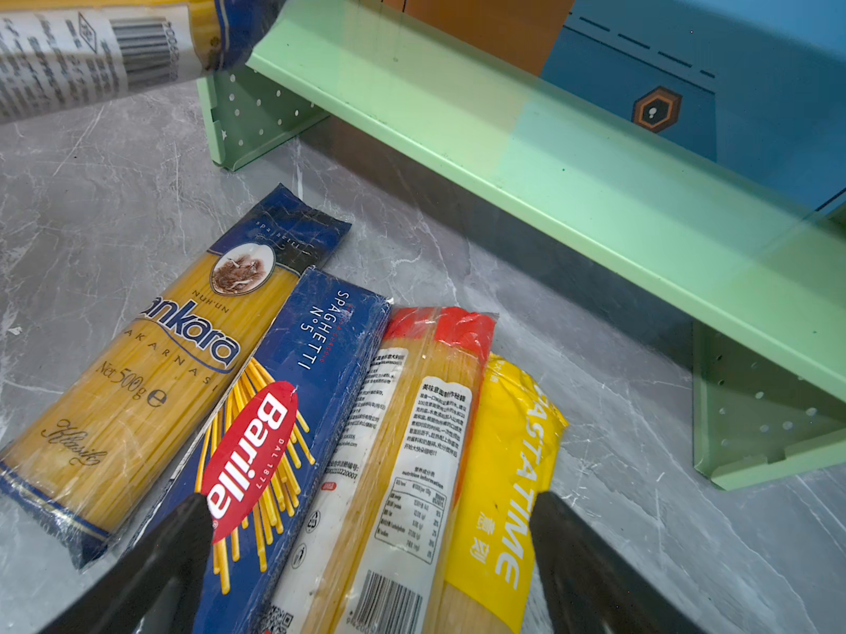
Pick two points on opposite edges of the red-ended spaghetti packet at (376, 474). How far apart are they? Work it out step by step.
Actual size ≈ 7.1 cm
Opposite edges: (333, 456), (453, 507)
Size in the image = √((453 - 333)² + (507 - 456)²) = 130 px
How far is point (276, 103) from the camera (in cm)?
38.9
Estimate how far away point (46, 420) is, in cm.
18.5
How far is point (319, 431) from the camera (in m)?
0.208
